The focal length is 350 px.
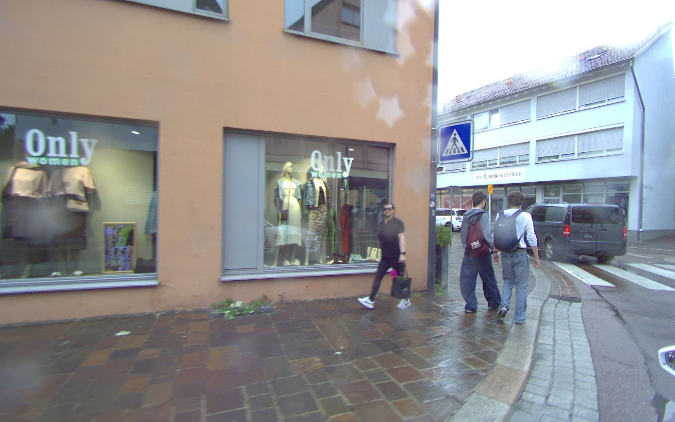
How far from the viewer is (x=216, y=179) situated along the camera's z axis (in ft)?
17.1

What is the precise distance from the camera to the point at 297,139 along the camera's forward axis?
6.30 m

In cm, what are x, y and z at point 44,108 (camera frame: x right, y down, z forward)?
(-387, -133, 454)

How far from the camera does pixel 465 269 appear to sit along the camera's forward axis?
5.41 meters

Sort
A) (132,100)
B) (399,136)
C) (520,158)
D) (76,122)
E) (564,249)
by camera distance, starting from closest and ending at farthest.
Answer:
(132,100) < (76,122) < (399,136) < (564,249) < (520,158)

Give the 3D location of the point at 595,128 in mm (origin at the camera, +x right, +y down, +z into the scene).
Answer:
(14411, -4599, 19567)

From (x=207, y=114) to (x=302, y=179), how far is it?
2.05 metres

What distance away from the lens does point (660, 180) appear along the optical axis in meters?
20.9

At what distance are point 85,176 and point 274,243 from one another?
119 inches

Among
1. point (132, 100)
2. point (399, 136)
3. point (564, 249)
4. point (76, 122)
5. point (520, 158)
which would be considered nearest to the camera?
point (132, 100)

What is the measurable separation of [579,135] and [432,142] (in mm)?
19114

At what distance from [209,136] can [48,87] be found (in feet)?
6.52

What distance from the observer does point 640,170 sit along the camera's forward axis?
63.0 feet

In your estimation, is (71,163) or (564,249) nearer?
(71,163)

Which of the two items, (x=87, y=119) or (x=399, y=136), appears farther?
(x=399, y=136)

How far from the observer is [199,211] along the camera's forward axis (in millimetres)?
5147

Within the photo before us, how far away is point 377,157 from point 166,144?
15895 mm

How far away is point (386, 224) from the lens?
17.7ft

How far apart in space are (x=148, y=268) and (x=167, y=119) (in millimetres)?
2083

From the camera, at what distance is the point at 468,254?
211 inches

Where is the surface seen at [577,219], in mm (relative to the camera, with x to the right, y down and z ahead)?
(7230, 192, 10530)

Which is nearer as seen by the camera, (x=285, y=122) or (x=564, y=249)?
(x=285, y=122)

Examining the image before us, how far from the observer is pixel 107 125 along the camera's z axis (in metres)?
5.38
